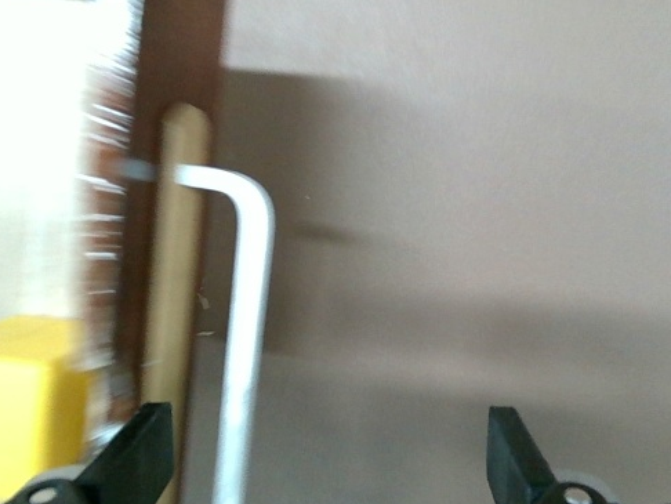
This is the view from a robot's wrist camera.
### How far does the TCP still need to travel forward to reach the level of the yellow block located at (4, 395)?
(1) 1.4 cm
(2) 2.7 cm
(1)

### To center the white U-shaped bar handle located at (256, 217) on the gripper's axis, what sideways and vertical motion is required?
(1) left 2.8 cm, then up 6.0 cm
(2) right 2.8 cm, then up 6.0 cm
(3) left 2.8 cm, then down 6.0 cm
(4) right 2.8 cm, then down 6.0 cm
(1)

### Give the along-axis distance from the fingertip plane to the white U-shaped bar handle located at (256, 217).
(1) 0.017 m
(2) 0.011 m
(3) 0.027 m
(3)

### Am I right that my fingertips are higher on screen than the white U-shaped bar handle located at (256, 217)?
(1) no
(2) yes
(1)

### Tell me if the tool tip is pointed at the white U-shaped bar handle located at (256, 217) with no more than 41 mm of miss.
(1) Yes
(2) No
(2)

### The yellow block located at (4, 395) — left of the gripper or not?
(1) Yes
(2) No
(1)

